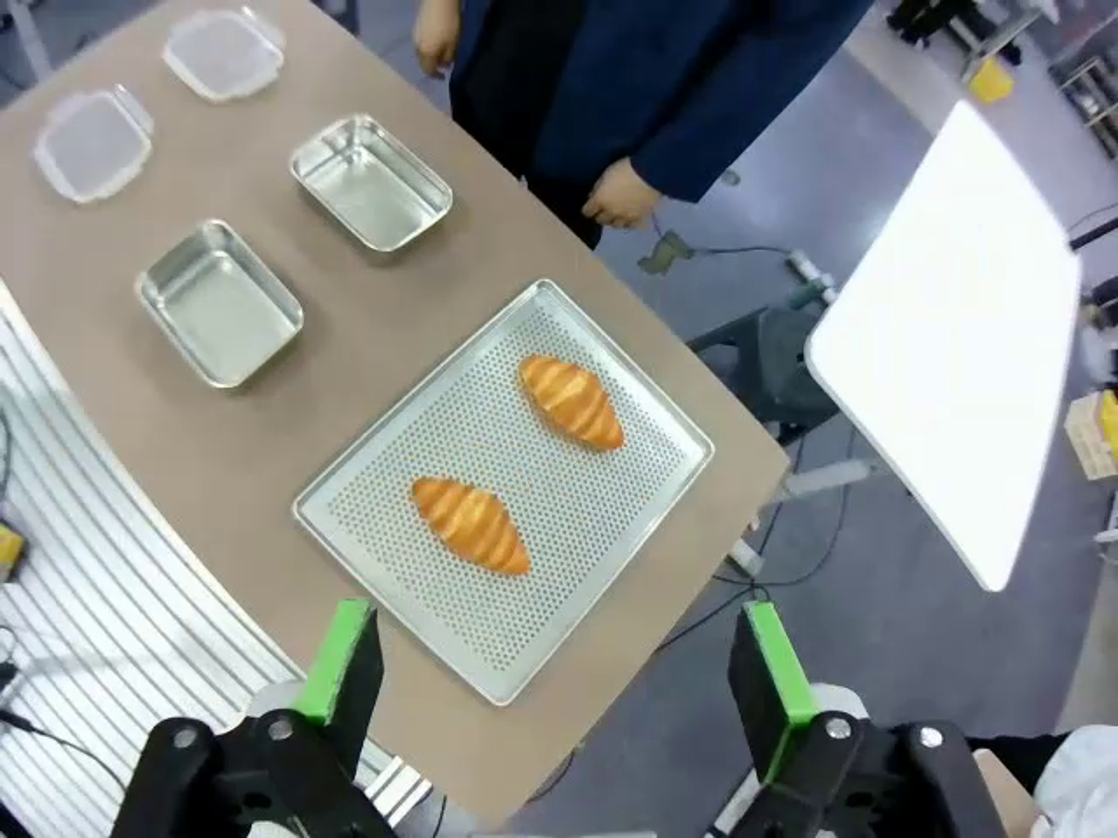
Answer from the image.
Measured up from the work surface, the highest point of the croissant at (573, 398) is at 5.2cm.
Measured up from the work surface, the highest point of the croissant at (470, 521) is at 4.9cm.
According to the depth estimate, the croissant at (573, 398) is 68.7cm from the camera.
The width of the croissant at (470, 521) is 6.8cm.
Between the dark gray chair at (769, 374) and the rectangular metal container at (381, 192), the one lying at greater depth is the dark gray chair.
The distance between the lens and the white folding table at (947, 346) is 99.5cm.
